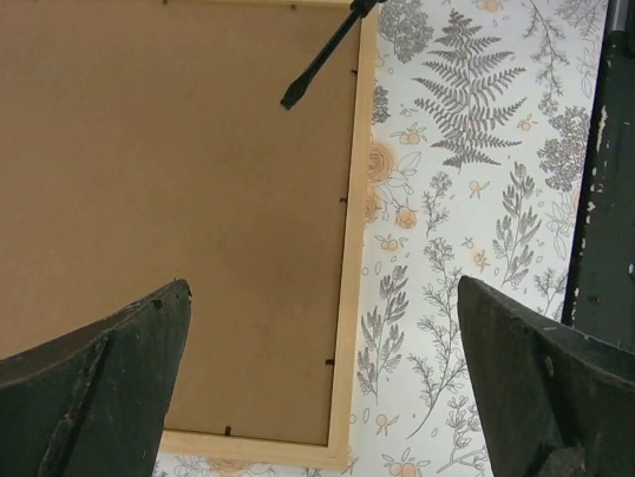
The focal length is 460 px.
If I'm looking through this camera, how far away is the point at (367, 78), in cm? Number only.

41

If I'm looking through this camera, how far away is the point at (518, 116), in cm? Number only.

40

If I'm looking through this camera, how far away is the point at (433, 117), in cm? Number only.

41

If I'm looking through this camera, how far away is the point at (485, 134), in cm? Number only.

40

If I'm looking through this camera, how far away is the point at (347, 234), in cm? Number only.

38

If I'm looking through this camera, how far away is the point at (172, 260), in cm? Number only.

39

